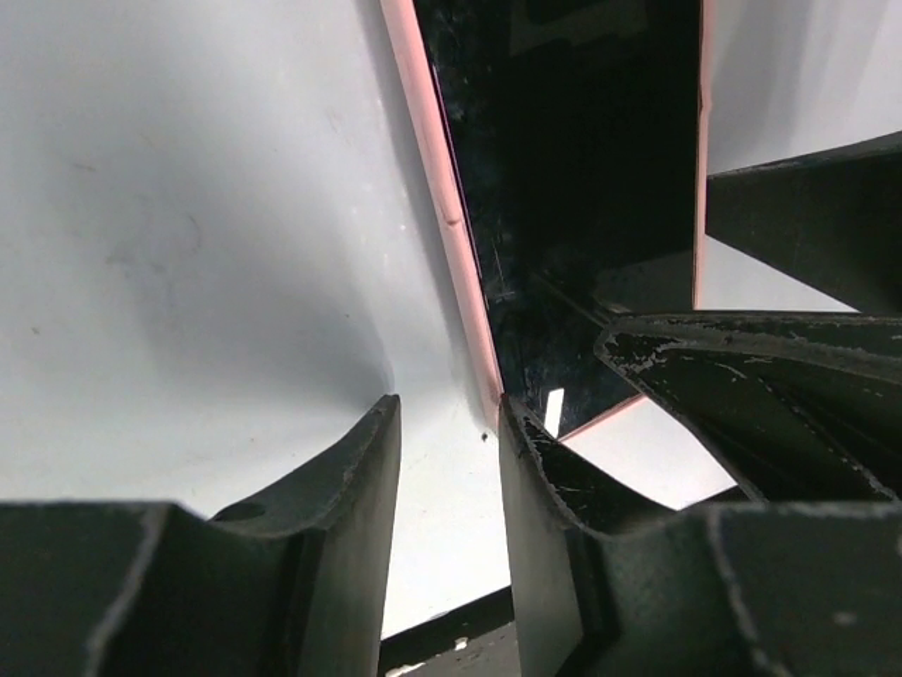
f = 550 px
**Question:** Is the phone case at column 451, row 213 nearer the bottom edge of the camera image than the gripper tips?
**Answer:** no

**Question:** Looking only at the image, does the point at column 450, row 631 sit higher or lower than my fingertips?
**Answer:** lower

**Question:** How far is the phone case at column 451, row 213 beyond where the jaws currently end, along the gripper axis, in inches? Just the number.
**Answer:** 0.9

